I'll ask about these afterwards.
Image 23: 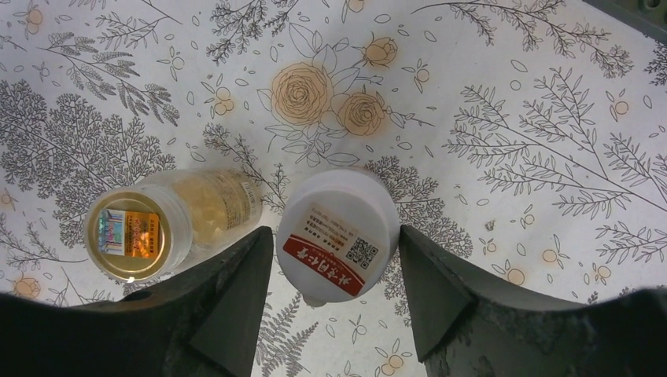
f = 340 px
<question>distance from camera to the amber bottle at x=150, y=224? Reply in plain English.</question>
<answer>The amber bottle at x=150, y=224 has a depth from the camera of 13.2 cm.</answer>
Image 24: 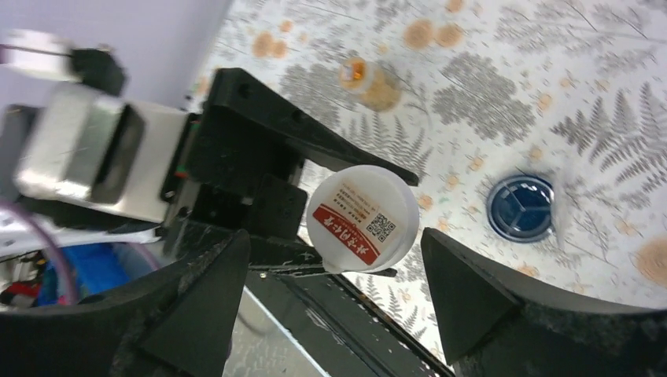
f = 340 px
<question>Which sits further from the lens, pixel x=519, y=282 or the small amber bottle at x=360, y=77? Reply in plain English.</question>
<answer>In terms of distance to the camera, between the small amber bottle at x=360, y=77 and pixel x=519, y=282 the larger belongs to the small amber bottle at x=360, y=77.</answer>
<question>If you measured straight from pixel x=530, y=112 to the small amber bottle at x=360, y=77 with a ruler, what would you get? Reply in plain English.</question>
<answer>The direct distance between pixel x=530, y=112 and the small amber bottle at x=360, y=77 works out to 19.5 cm.</answer>
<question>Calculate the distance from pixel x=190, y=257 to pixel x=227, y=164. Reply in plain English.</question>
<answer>As the crow flies, pixel x=190, y=257 to pixel x=227, y=164 is 8.7 cm.</answer>
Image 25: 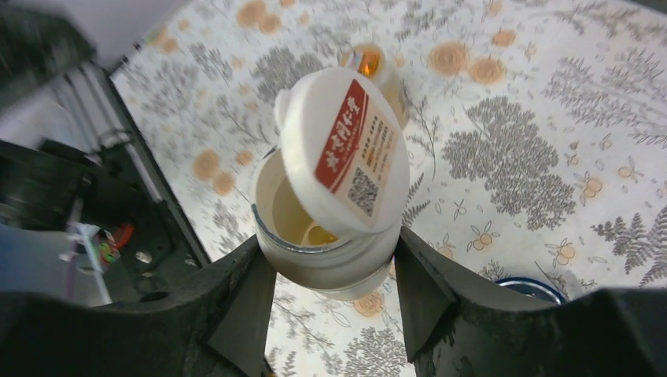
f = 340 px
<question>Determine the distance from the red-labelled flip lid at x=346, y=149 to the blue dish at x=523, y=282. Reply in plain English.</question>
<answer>A string stretched from the red-labelled flip lid at x=346, y=149 to the blue dish at x=523, y=282 would measure 24.2 cm.</answer>
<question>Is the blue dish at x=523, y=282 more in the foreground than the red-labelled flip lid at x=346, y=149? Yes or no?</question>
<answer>No.</answer>
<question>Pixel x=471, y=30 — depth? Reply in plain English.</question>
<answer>Pixel x=471, y=30 lies at roughly 34.8 cm from the camera.</answer>
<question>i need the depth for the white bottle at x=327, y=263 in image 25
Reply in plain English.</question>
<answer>The white bottle at x=327, y=263 in image 25 sits 10.5 cm from the camera.</answer>
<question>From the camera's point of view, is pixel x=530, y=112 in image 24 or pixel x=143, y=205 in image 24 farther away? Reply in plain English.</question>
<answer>Between pixel x=143, y=205 in image 24 and pixel x=530, y=112 in image 24, the greater distance from the camera belongs to pixel x=530, y=112 in image 24.</answer>
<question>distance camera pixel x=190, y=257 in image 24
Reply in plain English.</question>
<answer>Looking through the camera, pixel x=190, y=257 in image 24 is about 10.6 cm away.</answer>
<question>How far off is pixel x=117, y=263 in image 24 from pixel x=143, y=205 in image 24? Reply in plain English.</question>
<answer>Straight-line distance, pixel x=143, y=205 in image 24 to pixel x=117, y=263 in image 24: 76.0 cm.</answer>
